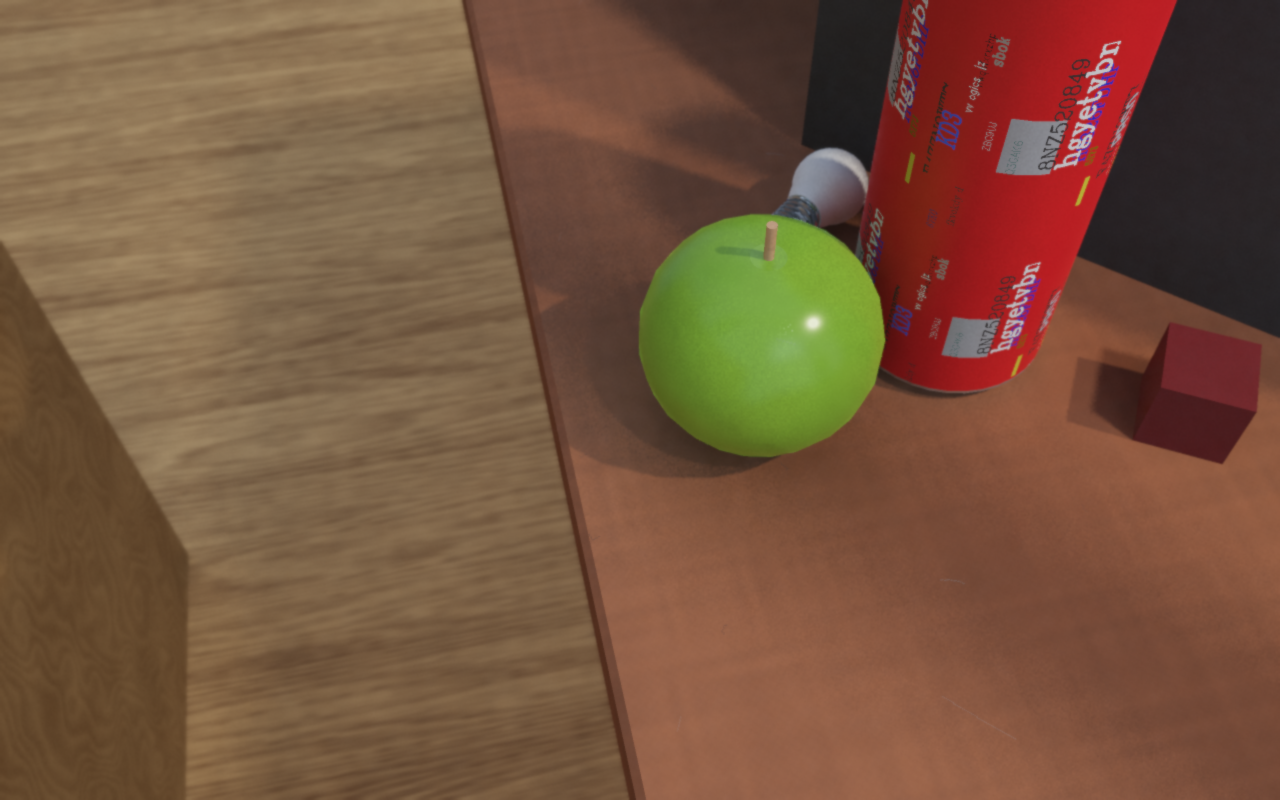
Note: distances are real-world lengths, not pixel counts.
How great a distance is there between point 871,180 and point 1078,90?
64mm

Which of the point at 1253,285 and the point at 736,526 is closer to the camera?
the point at 736,526

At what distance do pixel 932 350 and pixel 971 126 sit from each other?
0.070 metres

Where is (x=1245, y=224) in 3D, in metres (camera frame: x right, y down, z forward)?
(0.156, -0.045, 0.317)

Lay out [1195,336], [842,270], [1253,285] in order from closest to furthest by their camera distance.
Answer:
[842,270] → [1195,336] → [1253,285]

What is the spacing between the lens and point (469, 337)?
1335 millimetres

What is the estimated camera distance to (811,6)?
0.428 metres

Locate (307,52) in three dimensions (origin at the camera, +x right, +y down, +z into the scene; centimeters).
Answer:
(-44.3, -46.3, 163.8)

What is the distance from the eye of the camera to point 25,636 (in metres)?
0.762

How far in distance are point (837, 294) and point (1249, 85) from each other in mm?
113

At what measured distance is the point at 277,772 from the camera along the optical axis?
104.4 cm

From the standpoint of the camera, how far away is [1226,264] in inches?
12.94

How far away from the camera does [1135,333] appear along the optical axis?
337 mm

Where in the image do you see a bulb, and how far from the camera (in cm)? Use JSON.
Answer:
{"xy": [826, 189], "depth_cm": 34.6}

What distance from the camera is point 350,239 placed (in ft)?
4.680

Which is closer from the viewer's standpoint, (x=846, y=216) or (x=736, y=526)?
(x=736, y=526)

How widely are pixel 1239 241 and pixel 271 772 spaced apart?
36.77 inches

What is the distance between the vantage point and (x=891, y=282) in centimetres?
30.1
